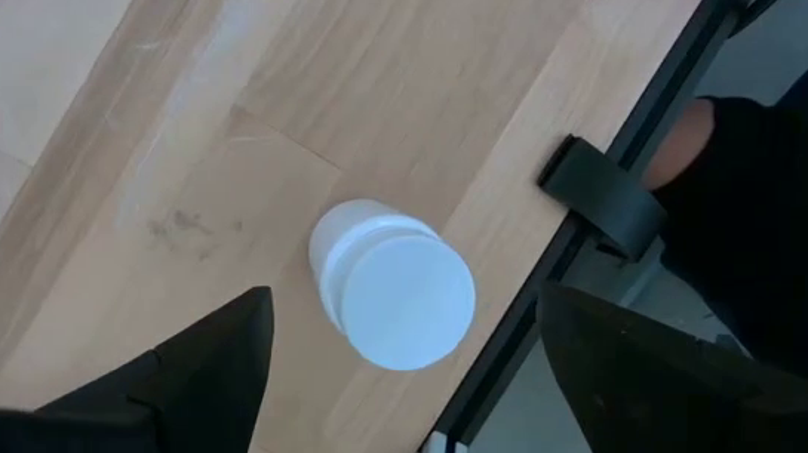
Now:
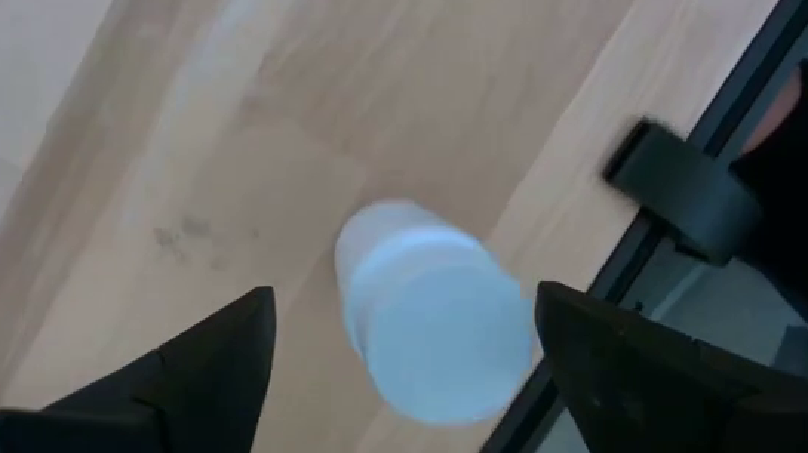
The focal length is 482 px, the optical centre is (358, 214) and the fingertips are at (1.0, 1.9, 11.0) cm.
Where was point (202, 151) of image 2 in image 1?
[195, 153]
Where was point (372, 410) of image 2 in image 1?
[347, 377]
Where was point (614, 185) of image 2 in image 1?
[546, 191]
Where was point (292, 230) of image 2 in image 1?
[274, 223]
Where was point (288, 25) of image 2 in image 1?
[273, 49]
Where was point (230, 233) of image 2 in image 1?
[218, 225]
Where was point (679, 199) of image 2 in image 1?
[600, 204]
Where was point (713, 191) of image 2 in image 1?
[628, 199]
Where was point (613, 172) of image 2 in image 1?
[544, 180]
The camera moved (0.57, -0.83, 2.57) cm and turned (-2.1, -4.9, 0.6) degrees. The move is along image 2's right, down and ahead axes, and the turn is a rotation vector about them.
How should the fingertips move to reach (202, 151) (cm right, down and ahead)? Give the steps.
In image 1: (195, 153)
Lens distortion: small
Without the rotation = (195, 153) rotated by (2.1, 4.9, -0.6) degrees = (238, 138)
Disparity in x = 238 - 202 = 36 px
Pixels from centre = 238 - 358 = -120 px
Depth = (focal length · move right - pixels from centre · move ahead) / disparity = (482 · 0.57 - (-120) · 2.57) / 36 = (274.74 - (-308.4)) / 36 = 583.14 / 36 = 16.2 cm
Right of the camera = (x - centre x) · depth / focal length = (202 - 358) · 16.2 / 482 = -5.2 cm
Down from the camera = (y - centre y) · depth / focal length = (151 - 214) · 16.2 / 482 = -2.1 cm
Offset = (right, down, depth) - fingertips = (-5.2, -2.1, 16.2) - (1.0, 1.9, 11.0) = (-6.2, -4.0, 5.2) cm
Between the fingers? no
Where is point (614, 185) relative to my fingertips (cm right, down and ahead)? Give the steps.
In image 1: (546, 191)
Lens distortion: small
Without the rotation = (546, 191) rotated by (2.1, 4.9, -0.6) degrees = (595, 170)
Disparity in x = 595 - 614 = -19 px
Pixels from centre = 595 - 358 = 237 px
Depth = (focal length · move right - pixels from centre · move ahead) / disparity = (482 · 0.57 - 237 · 2.57) / (-19) = (274.74 - 609.09) / (-19) = -334.35 / (-19) = 17.6 cm
Right of the camera = (x - centre x) · depth / focal length = (614 - 358) · 17.6 / 482 = 9.3 cm
Down from the camera = (y - centre y) · depth / focal length = (185 - 214) · 17.6 / 482 = -1.1 cm
Offset = (right, down, depth) - fingertips = (9.3, -1.1, 17.6) - (1.0, 1.9, 11.0) = (8.3, -3.0, 6.6) cm
Between the fingers? no
